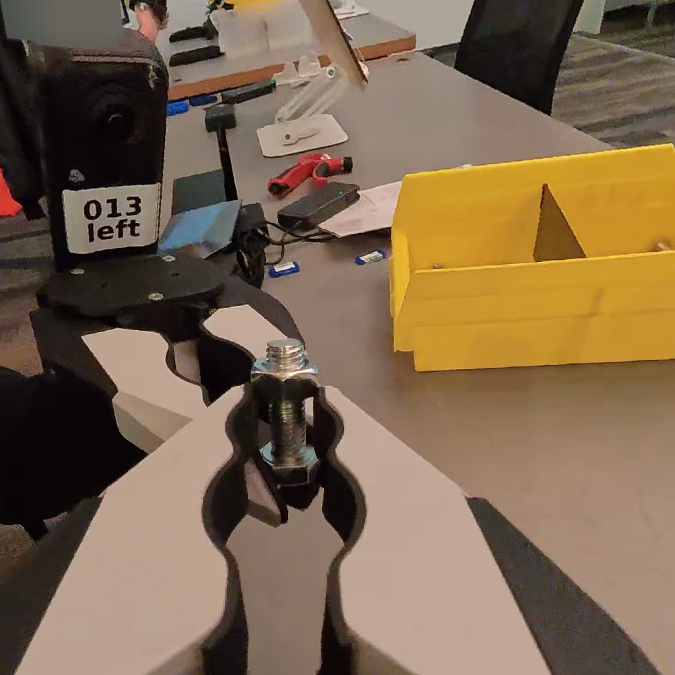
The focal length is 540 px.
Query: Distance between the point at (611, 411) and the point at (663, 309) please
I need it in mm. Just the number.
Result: 83
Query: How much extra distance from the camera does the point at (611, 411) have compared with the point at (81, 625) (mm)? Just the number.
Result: 371
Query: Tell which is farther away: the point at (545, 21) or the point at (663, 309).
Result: point at (545, 21)
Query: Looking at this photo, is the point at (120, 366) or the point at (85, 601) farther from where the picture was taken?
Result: point at (120, 366)
